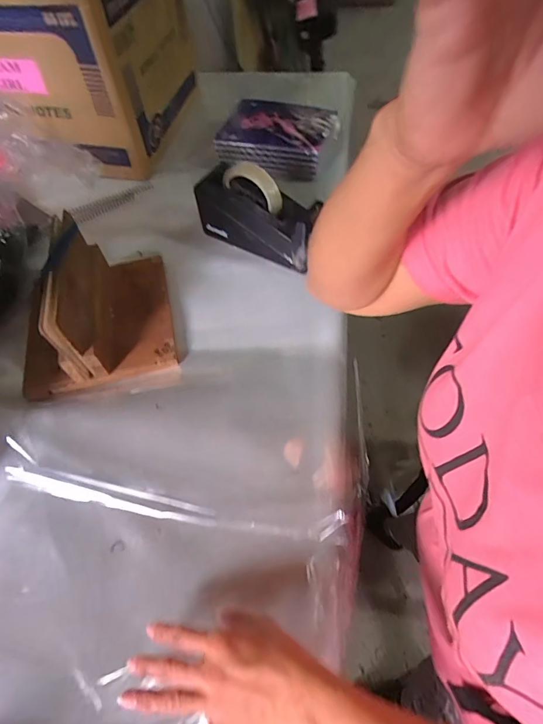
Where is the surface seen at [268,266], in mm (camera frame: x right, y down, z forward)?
(-5, -147, 662)

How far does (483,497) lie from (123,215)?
714 millimetres

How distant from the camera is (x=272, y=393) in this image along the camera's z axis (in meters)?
0.553

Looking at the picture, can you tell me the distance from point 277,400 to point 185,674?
0.296 m

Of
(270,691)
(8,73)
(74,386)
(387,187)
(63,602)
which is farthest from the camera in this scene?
(8,73)

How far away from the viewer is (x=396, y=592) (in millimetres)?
1106

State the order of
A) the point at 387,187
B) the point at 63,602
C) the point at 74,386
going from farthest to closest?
the point at 74,386 > the point at 63,602 > the point at 387,187

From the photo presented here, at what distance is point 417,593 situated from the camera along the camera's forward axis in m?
1.110

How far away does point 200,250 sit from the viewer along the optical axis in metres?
0.684

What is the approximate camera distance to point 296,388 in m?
0.553

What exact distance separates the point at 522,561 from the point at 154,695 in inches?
11.96

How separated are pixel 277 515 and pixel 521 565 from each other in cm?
29.3

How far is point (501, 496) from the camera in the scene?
23.1cm

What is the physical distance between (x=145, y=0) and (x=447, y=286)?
737 mm

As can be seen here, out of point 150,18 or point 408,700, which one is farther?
point 150,18

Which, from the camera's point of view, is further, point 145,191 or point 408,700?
point 145,191

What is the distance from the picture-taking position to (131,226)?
2.405ft

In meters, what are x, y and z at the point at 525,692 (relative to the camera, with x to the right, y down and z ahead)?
(0.119, 0.155, 0.201)

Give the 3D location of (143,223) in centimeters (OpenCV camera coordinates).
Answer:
(-21.6, -23.4, 72.5)

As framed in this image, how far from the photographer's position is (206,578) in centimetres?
43.8

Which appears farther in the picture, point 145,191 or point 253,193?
point 145,191

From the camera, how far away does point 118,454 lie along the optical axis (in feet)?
1.669

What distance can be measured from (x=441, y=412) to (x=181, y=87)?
913 mm
